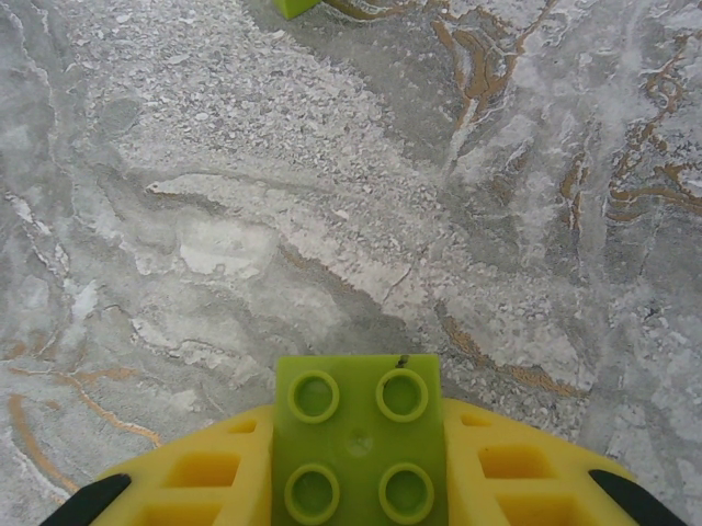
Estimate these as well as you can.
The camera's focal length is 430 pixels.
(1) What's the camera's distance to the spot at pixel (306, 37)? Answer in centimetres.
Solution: Depth: 12.2 centimetres.
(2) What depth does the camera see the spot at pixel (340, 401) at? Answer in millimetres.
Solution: Roughly 79 millimetres from the viewpoint.
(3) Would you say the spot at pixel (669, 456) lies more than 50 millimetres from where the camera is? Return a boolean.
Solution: True
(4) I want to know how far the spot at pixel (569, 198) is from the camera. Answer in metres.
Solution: Looks like 0.109 metres.
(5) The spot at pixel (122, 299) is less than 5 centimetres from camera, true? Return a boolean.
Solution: False
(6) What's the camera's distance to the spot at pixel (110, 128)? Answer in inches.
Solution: Around 4.6 inches.
